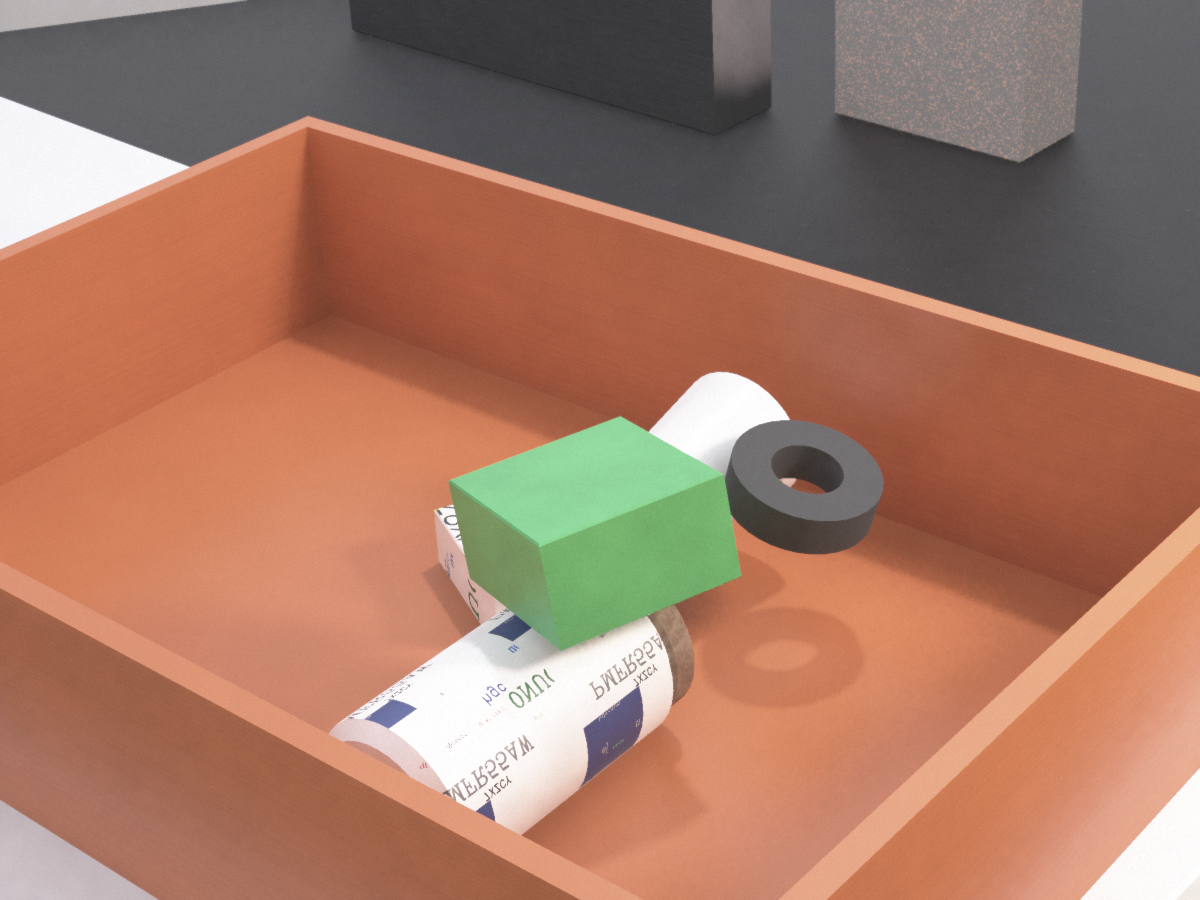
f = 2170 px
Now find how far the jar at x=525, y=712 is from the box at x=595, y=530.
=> 74 mm
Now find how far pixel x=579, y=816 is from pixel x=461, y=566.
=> 166 mm
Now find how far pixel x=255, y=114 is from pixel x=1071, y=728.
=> 2946 mm
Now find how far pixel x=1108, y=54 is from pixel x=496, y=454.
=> 2700 mm
